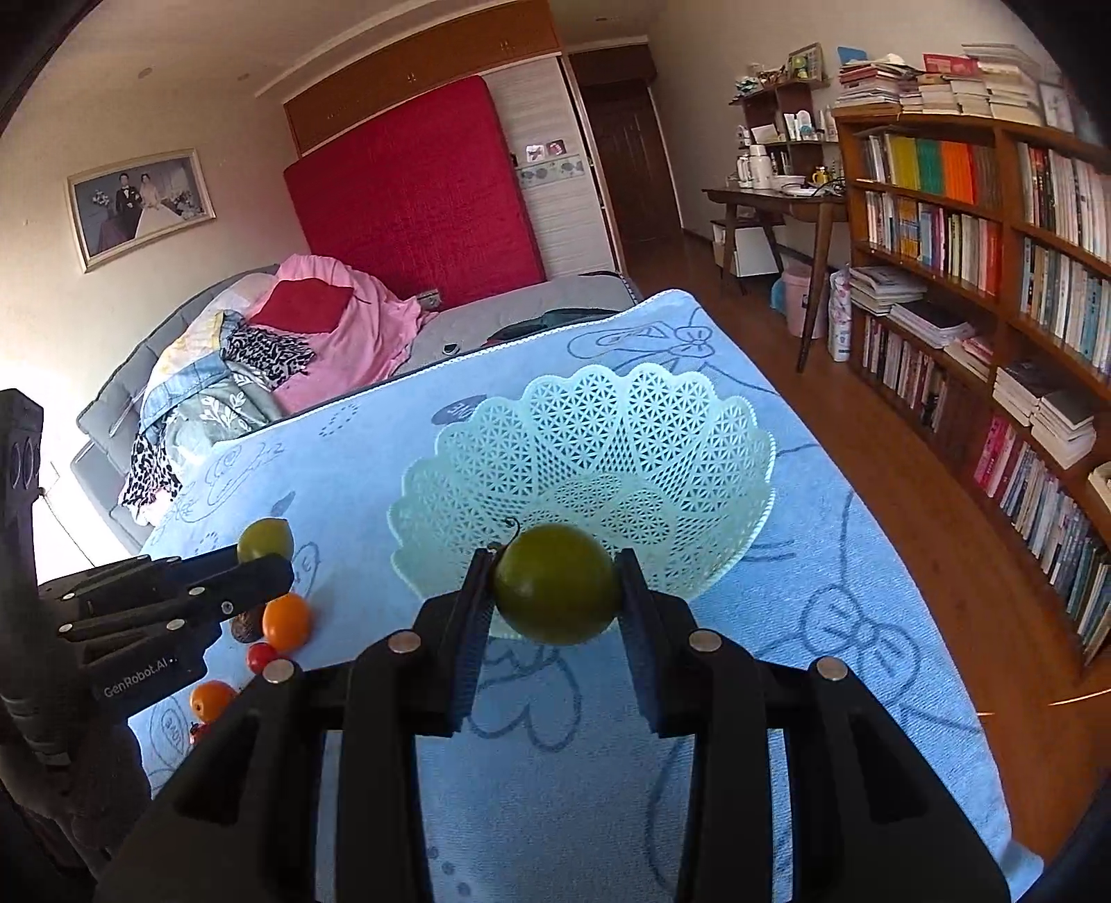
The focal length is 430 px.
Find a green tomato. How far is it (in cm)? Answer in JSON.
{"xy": [557, 594], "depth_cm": 10.2}
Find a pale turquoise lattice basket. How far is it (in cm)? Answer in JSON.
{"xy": [642, 459], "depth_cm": 29.2}
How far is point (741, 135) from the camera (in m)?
1.802
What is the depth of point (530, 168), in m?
2.778
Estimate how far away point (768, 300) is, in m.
2.303
